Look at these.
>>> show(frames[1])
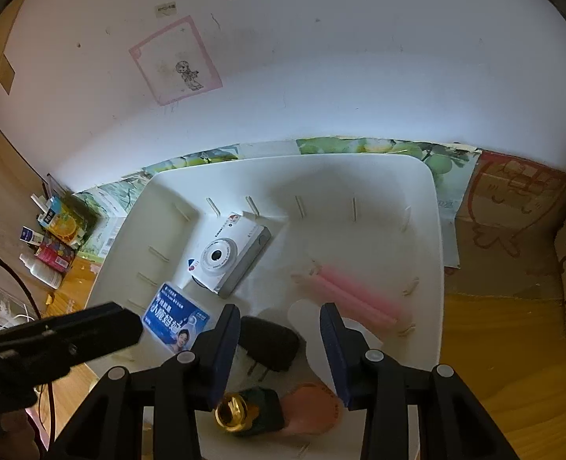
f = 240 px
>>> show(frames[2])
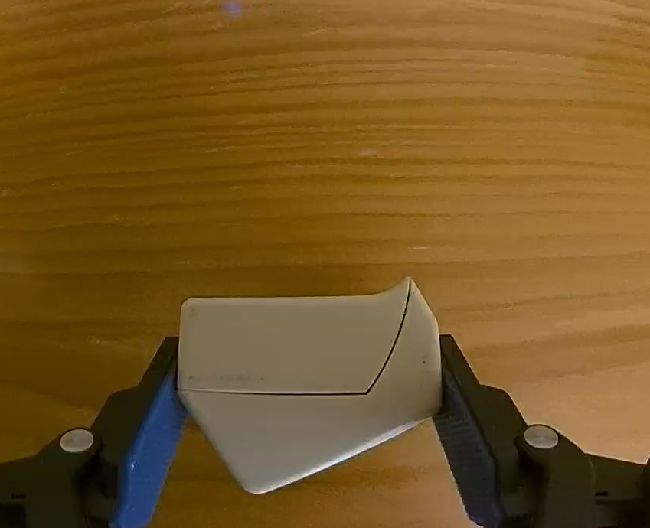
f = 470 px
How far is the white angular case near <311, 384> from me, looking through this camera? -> 3.8 inches
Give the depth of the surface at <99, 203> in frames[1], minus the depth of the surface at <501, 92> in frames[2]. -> 9.9 inches
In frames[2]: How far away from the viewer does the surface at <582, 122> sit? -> 6.1 inches
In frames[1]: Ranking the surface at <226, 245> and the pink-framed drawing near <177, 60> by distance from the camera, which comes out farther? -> the surface at <226, 245>
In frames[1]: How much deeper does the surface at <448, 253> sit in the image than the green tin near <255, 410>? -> 2.3 inches
